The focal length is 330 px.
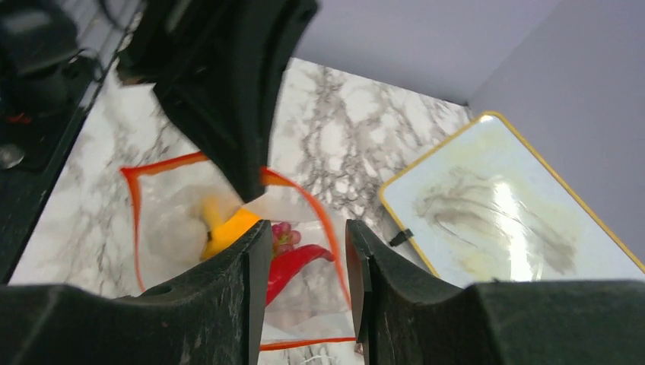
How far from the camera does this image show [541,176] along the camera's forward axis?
0.436 m

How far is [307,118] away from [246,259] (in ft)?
1.620

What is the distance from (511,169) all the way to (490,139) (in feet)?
0.166

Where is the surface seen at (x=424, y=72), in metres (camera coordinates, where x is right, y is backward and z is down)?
(0.228, -0.752, -0.257)

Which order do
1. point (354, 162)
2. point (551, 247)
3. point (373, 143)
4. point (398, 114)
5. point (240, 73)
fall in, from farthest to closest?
point (398, 114), point (373, 143), point (354, 162), point (551, 247), point (240, 73)

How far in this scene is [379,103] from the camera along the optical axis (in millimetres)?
669

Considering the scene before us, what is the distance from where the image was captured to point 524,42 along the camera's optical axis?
69.6 centimetres

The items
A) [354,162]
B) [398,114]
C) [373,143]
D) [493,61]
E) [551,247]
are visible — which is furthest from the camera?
[493,61]

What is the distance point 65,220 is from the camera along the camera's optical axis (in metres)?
0.352

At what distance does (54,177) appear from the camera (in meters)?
0.372

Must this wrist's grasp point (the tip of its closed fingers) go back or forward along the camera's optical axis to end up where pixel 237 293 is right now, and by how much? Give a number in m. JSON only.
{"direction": "back", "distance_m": 0.066}

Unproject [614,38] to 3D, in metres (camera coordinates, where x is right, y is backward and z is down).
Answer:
(0.470, -0.529, -0.237)

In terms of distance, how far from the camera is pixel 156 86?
0.599 feet

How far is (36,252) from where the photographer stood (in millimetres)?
327

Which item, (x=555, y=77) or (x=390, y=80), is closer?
(x=555, y=77)

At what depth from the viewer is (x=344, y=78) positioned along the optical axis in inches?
26.42

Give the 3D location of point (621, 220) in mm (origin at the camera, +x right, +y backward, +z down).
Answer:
(437, -481, 52)

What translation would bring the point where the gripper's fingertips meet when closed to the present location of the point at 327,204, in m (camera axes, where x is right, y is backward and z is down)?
(0.010, -0.338, 0.011)

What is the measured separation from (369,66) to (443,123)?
20.4 cm

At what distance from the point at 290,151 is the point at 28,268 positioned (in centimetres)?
33.7

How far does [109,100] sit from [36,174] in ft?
0.448

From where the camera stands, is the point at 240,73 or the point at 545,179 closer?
the point at 240,73

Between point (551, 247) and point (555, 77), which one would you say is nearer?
point (551, 247)

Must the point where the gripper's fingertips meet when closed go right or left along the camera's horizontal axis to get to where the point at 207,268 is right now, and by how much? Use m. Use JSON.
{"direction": "left", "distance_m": 0.025}

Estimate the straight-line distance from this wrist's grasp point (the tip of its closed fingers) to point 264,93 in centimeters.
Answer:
8.1

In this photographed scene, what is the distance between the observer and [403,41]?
2.246ft

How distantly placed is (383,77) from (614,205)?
48.9 centimetres
